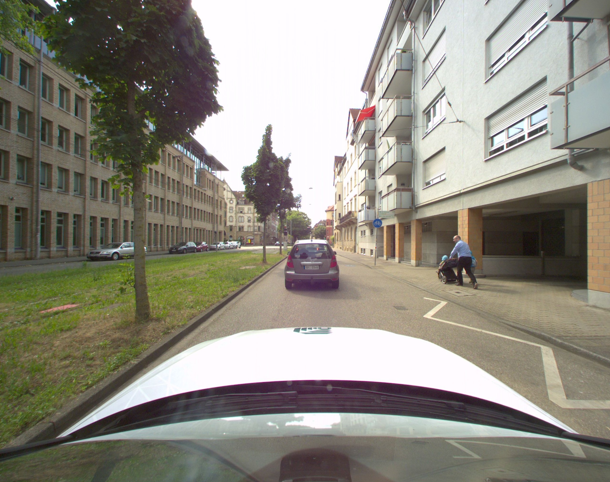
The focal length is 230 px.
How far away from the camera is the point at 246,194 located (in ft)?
48.0

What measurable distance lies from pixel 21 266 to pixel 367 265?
2080 cm

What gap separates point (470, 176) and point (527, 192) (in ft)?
8.51

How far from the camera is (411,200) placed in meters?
13.9

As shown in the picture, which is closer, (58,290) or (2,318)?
(2,318)

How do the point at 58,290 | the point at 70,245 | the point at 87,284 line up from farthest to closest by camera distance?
the point at 70,245 > the point at 87,284 > the point at 58,290

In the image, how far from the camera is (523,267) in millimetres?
9179

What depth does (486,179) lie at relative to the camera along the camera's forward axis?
323 inches

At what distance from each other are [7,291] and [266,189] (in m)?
10.5

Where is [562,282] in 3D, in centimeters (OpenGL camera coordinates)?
(883, -140, -774)

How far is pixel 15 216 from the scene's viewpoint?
1587 centimetres

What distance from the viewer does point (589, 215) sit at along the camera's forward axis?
5180 mm

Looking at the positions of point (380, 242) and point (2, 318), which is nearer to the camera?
point (2, 318)

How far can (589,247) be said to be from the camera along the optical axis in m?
5.18

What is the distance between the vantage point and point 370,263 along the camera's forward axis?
52.0ft

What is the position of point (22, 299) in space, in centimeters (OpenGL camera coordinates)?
(-668, -138, -560)

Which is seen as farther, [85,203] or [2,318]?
[85,203]

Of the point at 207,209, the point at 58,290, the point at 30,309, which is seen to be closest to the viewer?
the point at 30,309

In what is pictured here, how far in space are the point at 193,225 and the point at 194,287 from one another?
36301mm

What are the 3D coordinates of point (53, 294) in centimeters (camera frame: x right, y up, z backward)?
(-654, -137, -614)

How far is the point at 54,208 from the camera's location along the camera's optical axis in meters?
18.2

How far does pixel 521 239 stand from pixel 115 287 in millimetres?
19925

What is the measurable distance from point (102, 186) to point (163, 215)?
900 centimetres
